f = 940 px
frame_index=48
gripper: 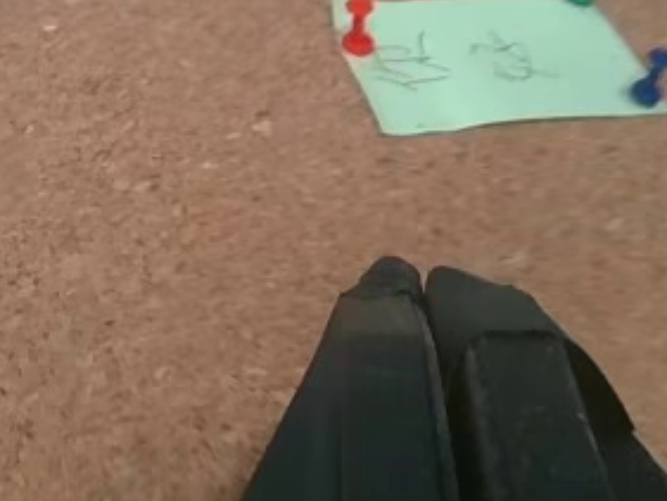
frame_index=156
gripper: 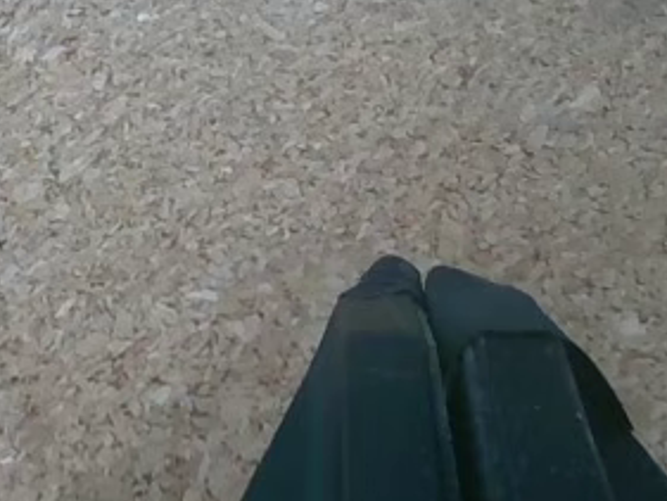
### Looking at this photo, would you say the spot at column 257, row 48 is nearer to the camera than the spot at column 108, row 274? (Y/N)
N

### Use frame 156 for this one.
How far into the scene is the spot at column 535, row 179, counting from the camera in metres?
0.120 metres

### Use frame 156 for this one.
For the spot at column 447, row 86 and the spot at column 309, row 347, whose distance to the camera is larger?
The spot at column 447, row 86

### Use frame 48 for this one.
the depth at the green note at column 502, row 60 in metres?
0.227 metres

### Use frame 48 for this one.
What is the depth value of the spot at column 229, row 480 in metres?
0.145 metres

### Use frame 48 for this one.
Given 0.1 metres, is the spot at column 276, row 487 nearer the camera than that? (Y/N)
Y

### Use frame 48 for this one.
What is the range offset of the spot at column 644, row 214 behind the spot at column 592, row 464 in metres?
0.132 metres

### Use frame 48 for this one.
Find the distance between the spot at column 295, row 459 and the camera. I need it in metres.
0.069 metres

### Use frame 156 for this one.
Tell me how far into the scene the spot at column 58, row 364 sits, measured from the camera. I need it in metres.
0.106 metres

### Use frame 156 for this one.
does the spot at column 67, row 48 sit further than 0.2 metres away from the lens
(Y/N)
N

